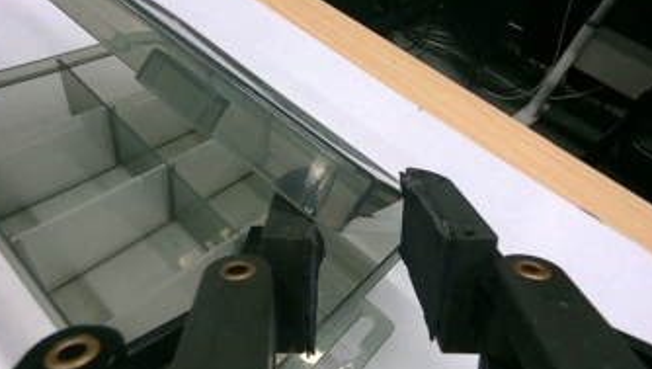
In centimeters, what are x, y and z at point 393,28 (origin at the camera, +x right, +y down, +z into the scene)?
(27.6, -64.0, 172.7)

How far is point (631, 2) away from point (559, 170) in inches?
53.37

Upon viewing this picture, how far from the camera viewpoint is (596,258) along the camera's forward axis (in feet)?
0.85

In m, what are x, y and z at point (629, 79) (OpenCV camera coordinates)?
(0.932, -0.324, 1.290)

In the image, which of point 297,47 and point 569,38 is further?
point 569,38

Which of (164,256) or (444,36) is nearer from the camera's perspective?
(164,256)

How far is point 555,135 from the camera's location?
1527mm

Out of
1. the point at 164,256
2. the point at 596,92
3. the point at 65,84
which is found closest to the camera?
the point at 164,256

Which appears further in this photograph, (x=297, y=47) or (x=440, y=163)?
(x=297, y=47)

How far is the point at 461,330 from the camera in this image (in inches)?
3.00

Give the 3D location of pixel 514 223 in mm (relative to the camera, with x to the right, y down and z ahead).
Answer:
(119, 25, 267)

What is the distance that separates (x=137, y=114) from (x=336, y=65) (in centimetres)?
17.9

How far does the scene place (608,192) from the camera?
349mm

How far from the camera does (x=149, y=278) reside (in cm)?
19.3

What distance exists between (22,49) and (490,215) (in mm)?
325

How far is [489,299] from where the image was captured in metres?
0.07

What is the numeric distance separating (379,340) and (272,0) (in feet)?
1.28

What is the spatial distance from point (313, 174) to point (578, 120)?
1.84 meters

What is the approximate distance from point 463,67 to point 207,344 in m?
1.81

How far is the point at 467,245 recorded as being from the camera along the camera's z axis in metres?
0.07

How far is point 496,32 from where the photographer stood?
1529 mm

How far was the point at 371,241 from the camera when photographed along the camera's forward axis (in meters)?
0.23

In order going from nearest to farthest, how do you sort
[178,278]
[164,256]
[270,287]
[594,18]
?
[270,287] < [178,278] < [164,256] < [594,18]
